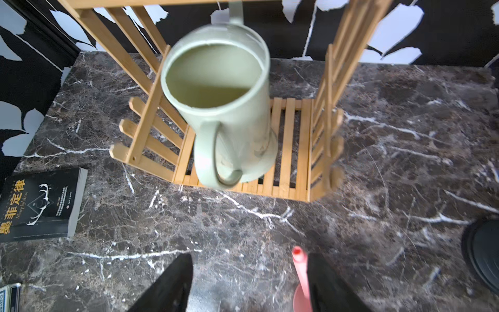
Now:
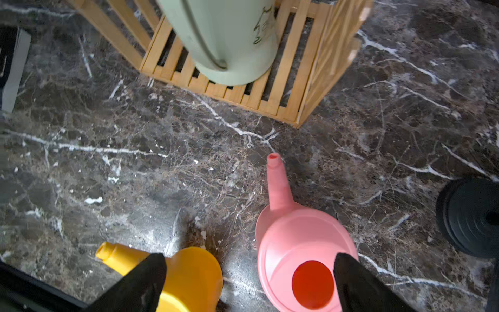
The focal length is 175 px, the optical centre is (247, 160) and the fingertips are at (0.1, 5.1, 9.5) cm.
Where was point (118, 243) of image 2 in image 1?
out of view
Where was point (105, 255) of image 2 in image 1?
out of view
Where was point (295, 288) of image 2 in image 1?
out of view
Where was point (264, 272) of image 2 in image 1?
out of view
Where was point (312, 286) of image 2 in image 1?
out of view
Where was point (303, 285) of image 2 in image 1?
out of view
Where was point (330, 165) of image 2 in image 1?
[347, 231]
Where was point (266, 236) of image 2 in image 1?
out of view
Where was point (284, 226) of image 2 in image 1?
out of view
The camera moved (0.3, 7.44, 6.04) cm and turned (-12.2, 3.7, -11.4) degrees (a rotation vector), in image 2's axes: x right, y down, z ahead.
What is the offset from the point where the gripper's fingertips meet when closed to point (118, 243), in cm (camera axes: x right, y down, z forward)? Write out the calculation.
In image 1: out of view, so can't triangulate
Depth ≈ 19.9 cm
Right of the camera ≈ -14.6 cm
Down from the camera ≈ 8.9 cm
From the fingertips = (right, down, depth) − fingertips = (-14.6, 8.9, 19.9) − (0.1, 5.1, 9.5) = (-14.7, 3.8, 10.4) cm
Between the fingers? no
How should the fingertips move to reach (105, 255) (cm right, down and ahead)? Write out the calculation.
In image 1: out of view, so can't triangulate
Depth ≈ 18.6 cm
Right of the camera ≈ -15.1 cm
Down from the camera ≈ 9.5 cm
From the fingertips = (right, down, depth) − fingertips = (-15.1, 9.5, 18.6) − (0.1, 5.1, 9.5) = (-15.2, 4.4, 9.1) cm
Between the fingers? no
